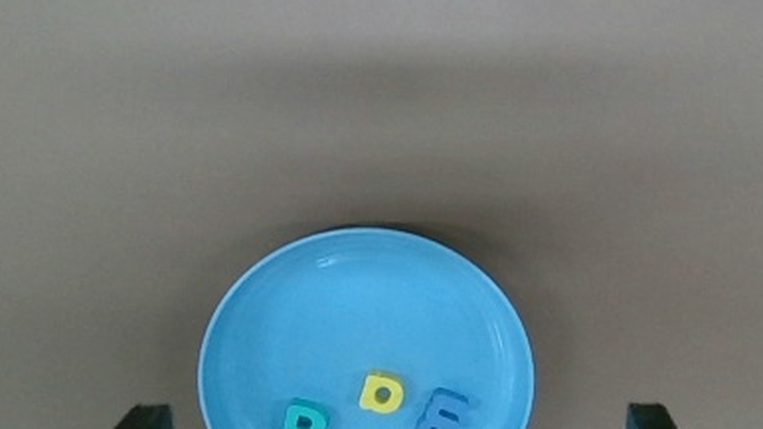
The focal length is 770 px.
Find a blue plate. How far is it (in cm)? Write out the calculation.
Location: (368, 358)
Endpoints: (198, 379), (532, 379)
Span in the image = 532 - 198 = 334 px
Physical span ~ 19.7 cm
Distance = focal length * physical span / span in the image = 770 * 19.7 / 334 = 45.4 cm
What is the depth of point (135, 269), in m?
0.459
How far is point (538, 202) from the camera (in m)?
0.459
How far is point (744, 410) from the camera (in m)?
0.490
